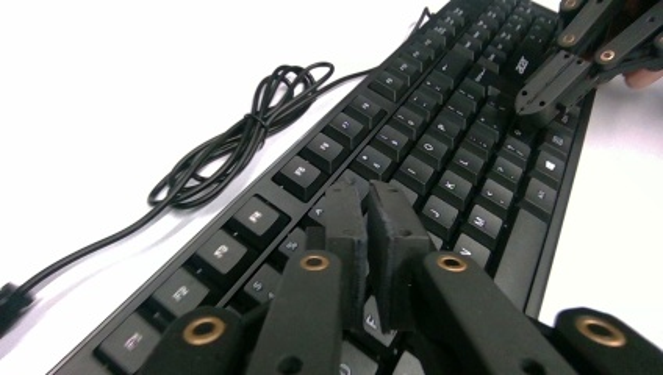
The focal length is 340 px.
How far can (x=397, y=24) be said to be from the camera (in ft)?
0.913

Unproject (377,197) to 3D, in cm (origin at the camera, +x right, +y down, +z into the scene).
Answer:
(1.4, 0.3, 9.8)

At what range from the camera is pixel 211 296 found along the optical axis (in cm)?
11.6

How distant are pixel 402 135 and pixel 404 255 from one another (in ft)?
0.350

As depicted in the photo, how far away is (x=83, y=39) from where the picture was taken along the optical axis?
212 mm

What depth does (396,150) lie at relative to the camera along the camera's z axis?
0.166m

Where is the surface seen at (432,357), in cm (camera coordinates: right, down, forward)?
(2.1, 3.5, 6.8)

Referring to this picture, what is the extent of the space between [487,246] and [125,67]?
22.2 cm

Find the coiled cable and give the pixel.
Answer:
[241,133]

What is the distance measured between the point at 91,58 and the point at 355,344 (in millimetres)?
221

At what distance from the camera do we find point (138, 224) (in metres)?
0.137

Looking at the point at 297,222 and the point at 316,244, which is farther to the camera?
the point at 297,222

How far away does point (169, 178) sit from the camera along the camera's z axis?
0.519ft

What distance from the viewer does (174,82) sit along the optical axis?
7.98 inches

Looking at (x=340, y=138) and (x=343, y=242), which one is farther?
(x=340, y=138)

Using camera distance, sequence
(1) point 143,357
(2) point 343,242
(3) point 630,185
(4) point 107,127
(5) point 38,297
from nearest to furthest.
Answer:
(2) point 343,242
(1) point 143,357
(5) point 38,297
(4) point 107,127
(3) point 630,185

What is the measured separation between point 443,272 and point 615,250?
0.169 m

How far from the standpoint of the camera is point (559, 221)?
0.166m

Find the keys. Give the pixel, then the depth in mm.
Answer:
(437, 147), 172 mm
